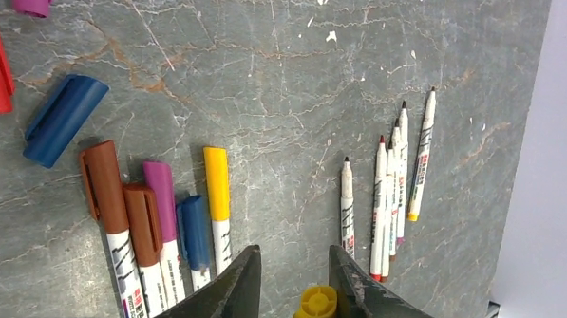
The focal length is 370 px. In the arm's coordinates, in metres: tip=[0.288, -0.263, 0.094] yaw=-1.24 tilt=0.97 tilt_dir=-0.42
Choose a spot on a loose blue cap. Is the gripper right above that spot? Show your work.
Loose blue cap: pixel (65, 120)
Going straight down, the gripper lands at: (198, 218)
Gap right in the image ≈ -0.057 m
Gap up in the image ≈ 0.052 m
Image right, in the arm's axes = (cos(yaw), sin(yaw)) = (cos(-1.24), sin(-1.24)) = (0.325, -0.946)
Image up, in the arm's axes = (-sin(yaw), cos(yaw)) = (0.946, 0.325)
Move = gap right * image right + gap up * image up = -0.057 * (0.325, -0.946) + 0.052 * (0.946, 0.325) = (0.031, 0.071) m
Goal = tip + move = (0.288, -0.263) + (0.031, 0.071) = (0.319, -0.192) m
Length of the move = sqrt(0.031^2 + 0.071^2) = 0.077 m
Lined up (within 0.02 m)? 0.077 >= 0.02, so no
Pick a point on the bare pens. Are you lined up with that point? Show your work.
Bare pens: pixel (381, 205)
Going straight down, the gripper lands at: (198, 218)
Gap right in the image ≈ 0.178 m
Gap up in the image ≈ -0.024 m, ignoring height (the point only appears above the landing spot because of the viewpoint)
Image right, in the arm's axes = (cos(yaw), sin(yaw)) = (cos(-1.24), sin(-1.24)) = (0.325, -0.946)
Image up, in the arm's axes = (-sin(yaw), cos(yaw)) = (0.946, 0.325)
Move = gap right * image right + gap up * image up = 0.178 * (0.325, -0.946) + (-0.024) * (0.946, 0.325) = (0.035, -0.176) m
Goal = tip + move = (0.288, -0.263) + (0.035, -0.176) = (0.323, -0.439) m
Length of the move = sqrt(0.035^2 + (-0.176)^2) = 0.179 m
Lined up (within 0.02 m)? 0.179 >= 0.02, so no
